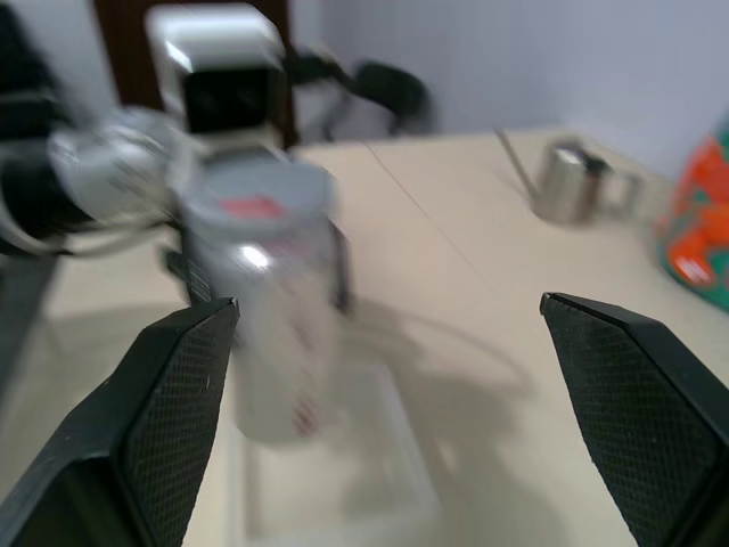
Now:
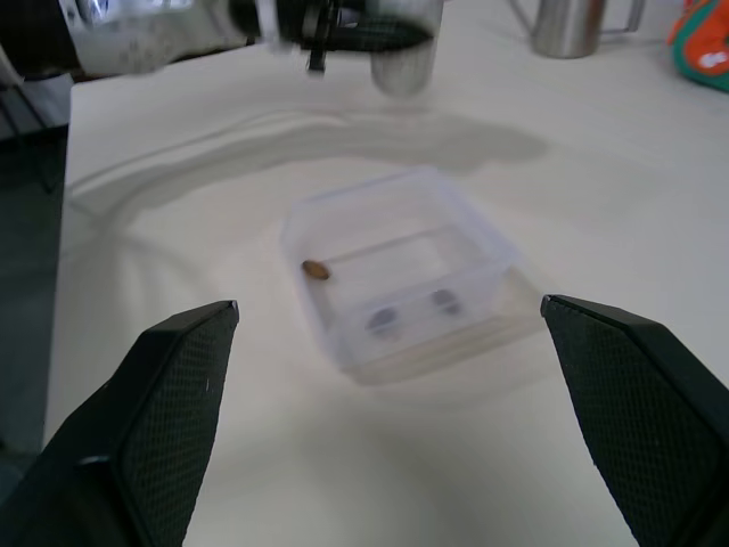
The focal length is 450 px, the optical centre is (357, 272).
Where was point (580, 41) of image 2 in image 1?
[576, 214]
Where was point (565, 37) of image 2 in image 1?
[561, 208]
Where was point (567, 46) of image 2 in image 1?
[563, 215]
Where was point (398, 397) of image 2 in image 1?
out of view
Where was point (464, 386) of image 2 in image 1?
out of view
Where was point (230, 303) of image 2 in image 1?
on the gripper
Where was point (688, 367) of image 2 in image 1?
on the gripper
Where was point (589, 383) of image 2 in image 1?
on the gripper
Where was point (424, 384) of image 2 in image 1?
out of view
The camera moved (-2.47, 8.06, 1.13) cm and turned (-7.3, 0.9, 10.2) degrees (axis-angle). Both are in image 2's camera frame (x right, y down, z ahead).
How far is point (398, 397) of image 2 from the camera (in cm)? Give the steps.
Same point in image 1: out of view, so can't triangulate
Depth ≈ 21.8 cm
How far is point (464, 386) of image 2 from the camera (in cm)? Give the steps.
Same point in image 1: out of view, so can't triangulate
Depth ≈ 21.6 cm
